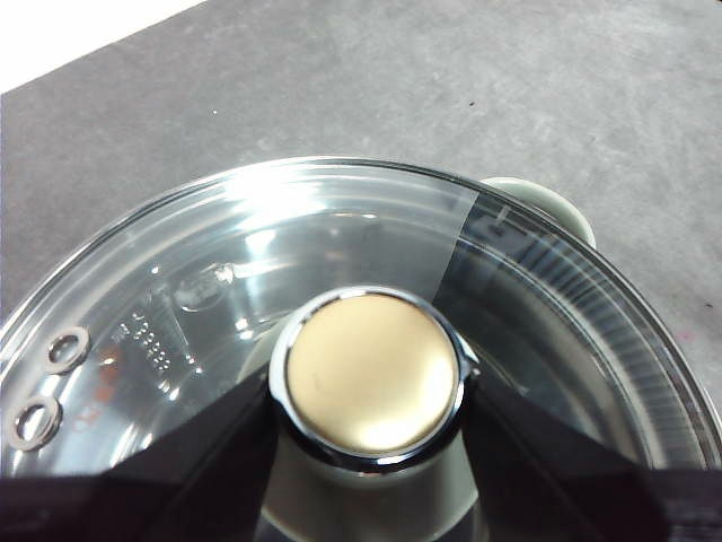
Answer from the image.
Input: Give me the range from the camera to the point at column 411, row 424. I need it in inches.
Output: Around 4.4in
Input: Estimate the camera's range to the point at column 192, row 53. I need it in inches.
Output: Around 18.9in
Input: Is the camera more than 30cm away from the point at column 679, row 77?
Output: Yes
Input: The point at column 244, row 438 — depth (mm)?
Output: Around 103mm
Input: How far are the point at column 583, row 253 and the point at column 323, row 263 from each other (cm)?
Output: Around 11.1cm
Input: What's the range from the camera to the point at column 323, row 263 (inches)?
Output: Around 9.0in
